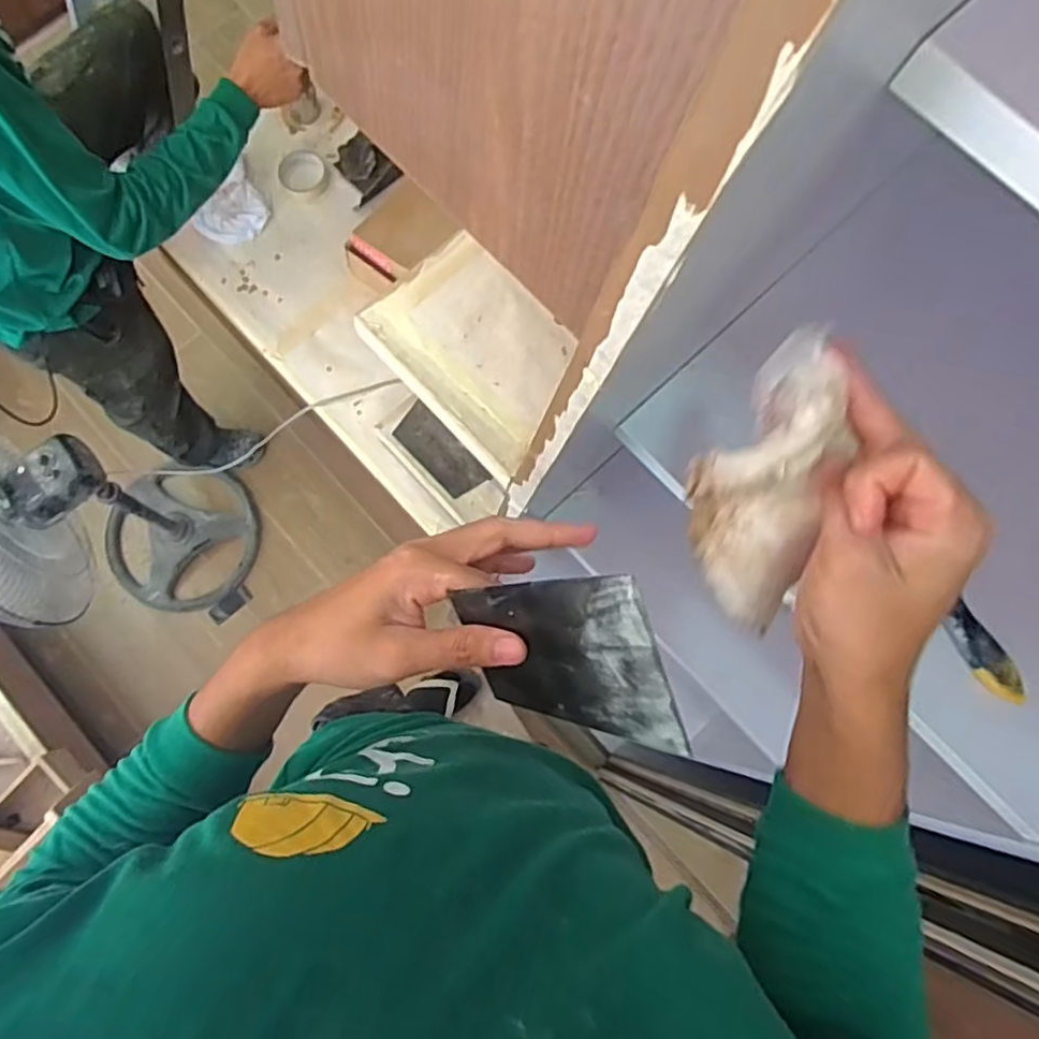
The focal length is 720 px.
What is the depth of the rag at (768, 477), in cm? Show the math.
Endpoints: (826, 332), (712, 593)
Physical size ≈ 15.4 cm
Apparent size = √((826 - 712)² + (593 - 332)²) = 285 px
Depth = focal length · physical size / apparent size = 720 · 15.4 / 285 = 38.9 cm
